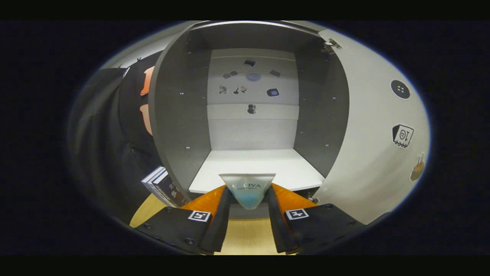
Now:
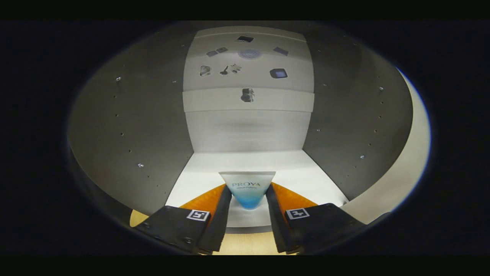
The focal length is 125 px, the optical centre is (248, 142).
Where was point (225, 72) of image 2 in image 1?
[236, 92]
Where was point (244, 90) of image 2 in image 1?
[249, 105]
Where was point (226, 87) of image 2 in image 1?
[237, 103]
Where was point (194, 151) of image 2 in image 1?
[212, 149]
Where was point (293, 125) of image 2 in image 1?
[285, 130]
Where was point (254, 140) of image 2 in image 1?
[257, 141]
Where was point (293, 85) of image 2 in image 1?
[283, 101]
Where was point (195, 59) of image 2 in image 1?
[215, 80]
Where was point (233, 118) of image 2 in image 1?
[242, 125]
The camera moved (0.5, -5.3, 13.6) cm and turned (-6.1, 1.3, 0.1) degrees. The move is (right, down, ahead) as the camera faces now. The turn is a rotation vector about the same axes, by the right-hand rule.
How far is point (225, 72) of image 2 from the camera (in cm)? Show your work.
Match in image 1: (236, 92)
Lens distortion: too large to triangulate
Estimated depth ≈ 27.6 cm
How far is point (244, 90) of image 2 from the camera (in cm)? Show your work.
Match in image 1: (249, 105)
Lens distortion: too large to triangulate
Estimated depth ≈ 30.3 cm
